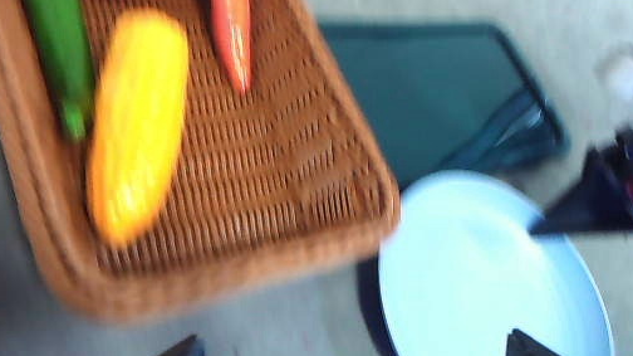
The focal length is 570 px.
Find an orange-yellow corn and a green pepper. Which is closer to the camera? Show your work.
Orange-yellow corn: at (136, 122), depth ~ 30.1 cm
Green pepper: at (53, 14), depth ~ 33.2 cm
Comparison: 30.1 < 33.2
Answer: orange-yellow corn
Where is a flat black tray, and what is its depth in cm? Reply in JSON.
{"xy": [436, 91], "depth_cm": 52.0}
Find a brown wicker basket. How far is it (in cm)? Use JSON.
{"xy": [286, 198], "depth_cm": 38.1}
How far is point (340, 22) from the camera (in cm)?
50.3
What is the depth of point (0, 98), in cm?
26.7
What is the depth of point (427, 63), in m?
0.534
